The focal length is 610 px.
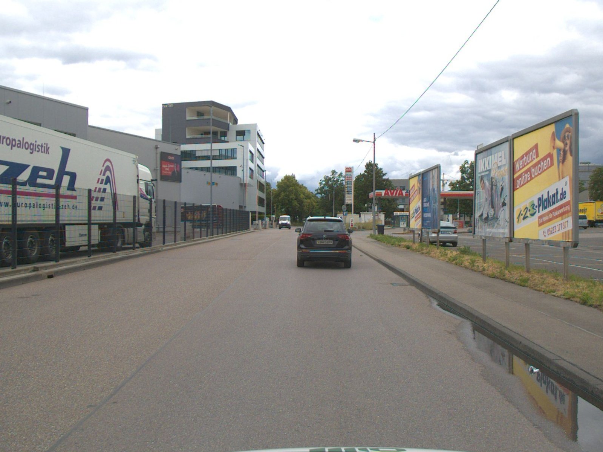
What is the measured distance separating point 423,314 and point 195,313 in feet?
12.4

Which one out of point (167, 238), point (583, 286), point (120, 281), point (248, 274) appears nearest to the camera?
point (583, 286)

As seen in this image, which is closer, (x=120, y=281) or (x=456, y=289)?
(x=456, y=289)

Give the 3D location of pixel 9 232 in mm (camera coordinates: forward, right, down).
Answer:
(14395, -6770, 151)

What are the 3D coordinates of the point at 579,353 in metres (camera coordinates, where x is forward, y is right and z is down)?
(6.58, 3.06, 1.33)

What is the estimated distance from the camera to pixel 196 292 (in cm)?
1266

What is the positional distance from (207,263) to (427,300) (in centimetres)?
1117

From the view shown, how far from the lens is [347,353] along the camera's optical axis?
23.2 feet

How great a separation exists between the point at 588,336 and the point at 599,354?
923 mm

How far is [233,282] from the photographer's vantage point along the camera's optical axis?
48.4ft

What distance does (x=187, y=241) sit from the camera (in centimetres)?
3464

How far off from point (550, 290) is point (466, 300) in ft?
7.09

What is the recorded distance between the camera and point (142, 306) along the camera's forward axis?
34.9 feet

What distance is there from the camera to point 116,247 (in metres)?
22.3

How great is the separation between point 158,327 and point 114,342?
1055 mm

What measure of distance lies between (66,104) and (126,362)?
143 ft

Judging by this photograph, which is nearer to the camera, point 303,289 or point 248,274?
point 303,289

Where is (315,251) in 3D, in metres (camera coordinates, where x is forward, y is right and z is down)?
(18.88, 0.43, 0.77)

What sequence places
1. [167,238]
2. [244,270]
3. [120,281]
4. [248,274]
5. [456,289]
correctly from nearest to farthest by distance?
1. [456,289]
2. [120,281]
3. [248,274]
4. [244,270]
5. [167,238]

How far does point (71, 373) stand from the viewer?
6.16 metres

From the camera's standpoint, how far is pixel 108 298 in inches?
463

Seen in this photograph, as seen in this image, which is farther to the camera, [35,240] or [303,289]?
[35,240]

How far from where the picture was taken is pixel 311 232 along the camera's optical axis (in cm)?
1900
